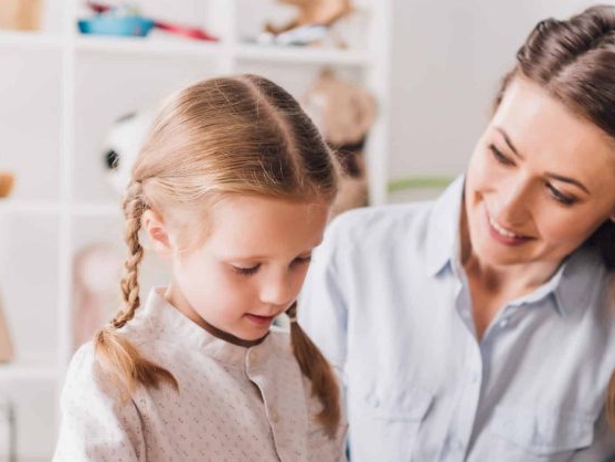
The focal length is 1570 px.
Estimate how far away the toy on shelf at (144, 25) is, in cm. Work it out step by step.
Edge pixels: (77, 26), (217, 37)
Real size ≈ 26.4 cm
Size in pixels = √((217 − 77)² + (37 − 26)²) = 140 px
Distance = focal length × real size ÷ size in pixels = 1570 × 26.4 ÷ 140 = 296.1 cm
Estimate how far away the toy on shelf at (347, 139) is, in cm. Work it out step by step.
Edge pixels: (330, 67), (367, 206)
Real size ≈ 27.0 cm
Size in pixels = √((367 − 330)² + (206 − 67)²) = 144 px
Distance = focal length × real size ÷ size in pixels = 1570 × 27.0 ÷ 144 = 294.4 cm
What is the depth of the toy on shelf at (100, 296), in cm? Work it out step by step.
Edge pixels: (95, 243), (91, 338)
Real size ≈ 17.9 cm
Size in pixels = √((95 − 91)² + (338 − 243)²) = 95 px
Distance = focal length × real size ÷ size in pixels = 1570 × 17.9 ÷ 95 = 295.8 cm
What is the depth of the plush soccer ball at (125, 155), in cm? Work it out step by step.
Edge pixels: (151, 109), (118, 193)
Real size ≈ 17.1 cm
Size in pixels = √((151 − 118)² + (193 − 109)²) = 90 px
Distance = focal length × real size ÷ size in pixels = 1570 × 17.1 ÷ 90 = 298.3 cm
